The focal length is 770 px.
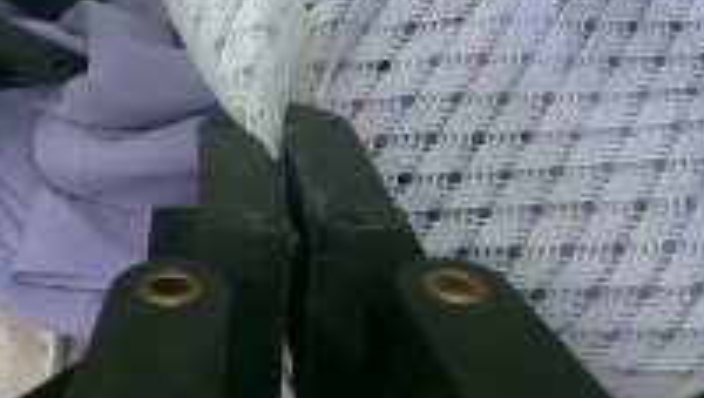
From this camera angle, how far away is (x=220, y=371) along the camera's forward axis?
0.197ft

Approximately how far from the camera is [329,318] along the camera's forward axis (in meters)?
0.078

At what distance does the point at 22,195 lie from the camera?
0.195 metres

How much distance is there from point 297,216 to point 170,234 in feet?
0.047

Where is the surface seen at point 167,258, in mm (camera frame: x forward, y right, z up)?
(73, -18, -6)

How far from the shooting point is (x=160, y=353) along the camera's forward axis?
6.1cm

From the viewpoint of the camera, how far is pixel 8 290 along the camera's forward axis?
18.0 cm

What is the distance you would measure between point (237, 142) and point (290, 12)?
2.2 cm

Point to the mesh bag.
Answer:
(586,51)

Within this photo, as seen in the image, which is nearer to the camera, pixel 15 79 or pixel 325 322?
pixel 325 322

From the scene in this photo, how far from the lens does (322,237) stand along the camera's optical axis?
0.250 ft

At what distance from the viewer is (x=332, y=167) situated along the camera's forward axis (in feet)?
0.286

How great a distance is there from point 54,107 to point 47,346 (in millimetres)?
61

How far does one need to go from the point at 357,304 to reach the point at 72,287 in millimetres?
123

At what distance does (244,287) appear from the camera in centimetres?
7.7

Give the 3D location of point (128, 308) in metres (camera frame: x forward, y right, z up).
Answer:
(0.066, -0.020, -0.010)
